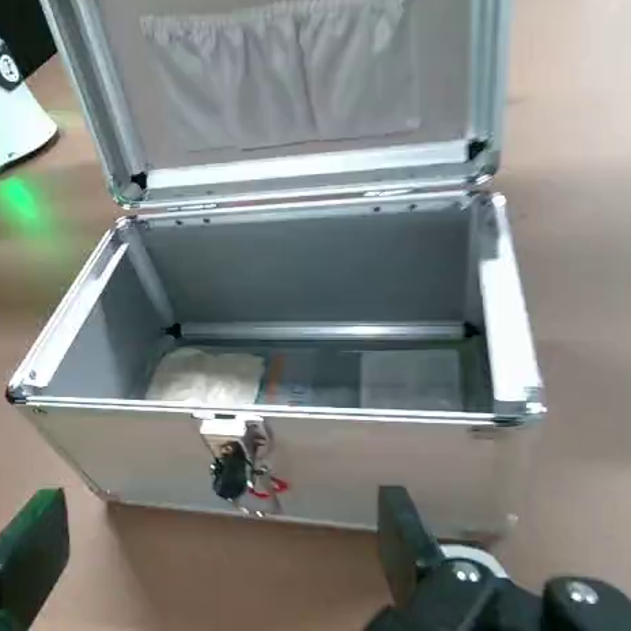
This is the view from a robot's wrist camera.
If a torch held at the camera lights two identical objects, which ends up lit more strongly, the latch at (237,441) or the lid?

the latch

Would the lid lead if the lid and the latch got reeled in toward the camera together?

no

